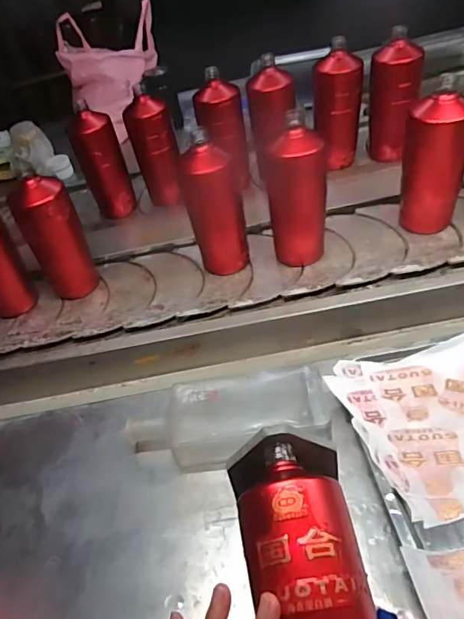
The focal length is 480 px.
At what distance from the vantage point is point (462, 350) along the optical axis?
23.29 inches

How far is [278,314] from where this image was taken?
0.646 metres

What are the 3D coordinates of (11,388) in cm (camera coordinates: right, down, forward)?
(-33.7, 12.0, 71.8)

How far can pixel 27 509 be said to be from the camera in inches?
20.73

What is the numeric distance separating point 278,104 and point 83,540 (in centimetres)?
73.6

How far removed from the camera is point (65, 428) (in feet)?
1.991

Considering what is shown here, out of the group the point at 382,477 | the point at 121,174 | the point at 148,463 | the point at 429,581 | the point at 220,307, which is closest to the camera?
the point at 429,581

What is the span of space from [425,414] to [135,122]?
0.675m

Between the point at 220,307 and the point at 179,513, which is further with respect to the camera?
the point at 220,307

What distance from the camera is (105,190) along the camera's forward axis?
3.017ft

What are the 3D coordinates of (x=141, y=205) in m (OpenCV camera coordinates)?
(-0.188, -0.214, 0.984)

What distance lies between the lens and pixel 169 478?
0.527 meters

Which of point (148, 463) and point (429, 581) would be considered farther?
point (148, 463)

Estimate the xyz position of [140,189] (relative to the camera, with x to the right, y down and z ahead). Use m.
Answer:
(-0.192, -0.249, 0.993)

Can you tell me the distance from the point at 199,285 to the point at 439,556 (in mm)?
467

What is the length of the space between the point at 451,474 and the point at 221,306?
1.157ft

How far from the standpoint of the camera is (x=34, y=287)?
2.586ft

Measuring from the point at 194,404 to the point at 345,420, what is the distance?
17.3 cm

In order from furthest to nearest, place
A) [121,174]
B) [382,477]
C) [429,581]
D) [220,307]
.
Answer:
[121,174] → [220,307] → [382,477] → [429,581]

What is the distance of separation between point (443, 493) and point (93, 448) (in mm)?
385

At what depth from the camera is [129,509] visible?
20.05 inches

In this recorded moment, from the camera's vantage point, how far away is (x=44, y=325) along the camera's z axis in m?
0.744

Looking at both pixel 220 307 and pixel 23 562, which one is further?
pixel 220 307
